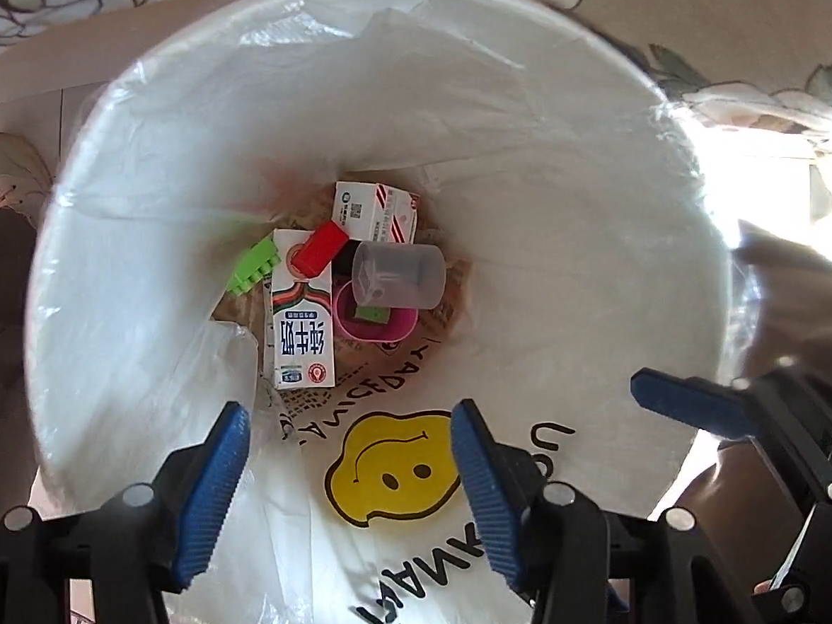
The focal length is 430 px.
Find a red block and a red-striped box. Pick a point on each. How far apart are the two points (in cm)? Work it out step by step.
Red block: pixel (320, 247), depth ~ 31.5 cm
Red-striped box: pixel (377, 209), depth ~ 31.2 cm
Offset across the image ~ 5.0 cm
Depth offset = 31.5 - 31.2 = 0.3 cm
Total distance = sqrt(offset across the image**2 + depth offset**2) = sqrt(5.0**2 + 0.3**2) = 5.0 cm
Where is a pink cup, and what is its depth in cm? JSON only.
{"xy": [383, 322], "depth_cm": 34.6}
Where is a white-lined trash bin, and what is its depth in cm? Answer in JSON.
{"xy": [123, 272], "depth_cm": 11.2}
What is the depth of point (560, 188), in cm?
18.6
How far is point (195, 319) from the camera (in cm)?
19.5
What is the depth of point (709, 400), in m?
0.11
